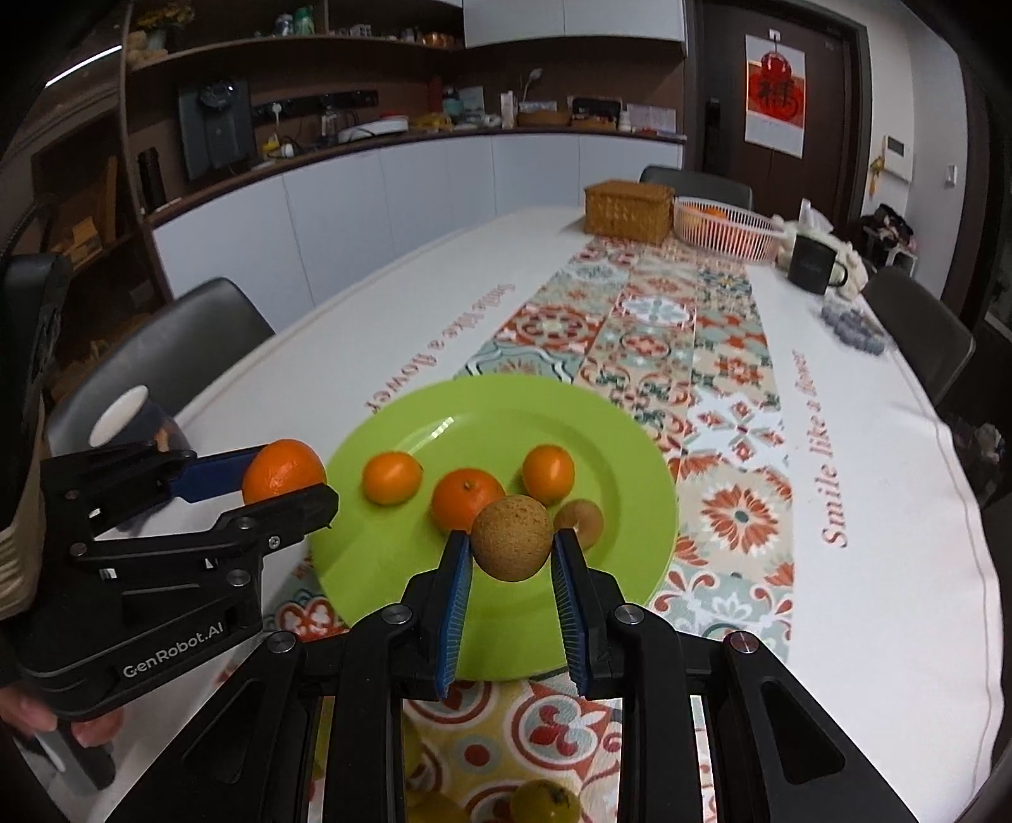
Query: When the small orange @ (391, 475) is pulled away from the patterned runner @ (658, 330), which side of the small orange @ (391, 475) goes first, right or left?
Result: left
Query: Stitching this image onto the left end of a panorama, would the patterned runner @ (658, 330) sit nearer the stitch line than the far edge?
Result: yes
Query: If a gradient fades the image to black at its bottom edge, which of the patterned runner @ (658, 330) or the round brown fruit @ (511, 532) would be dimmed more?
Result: the round brown fruit
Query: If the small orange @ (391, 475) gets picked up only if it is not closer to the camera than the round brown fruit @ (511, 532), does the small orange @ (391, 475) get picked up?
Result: yes
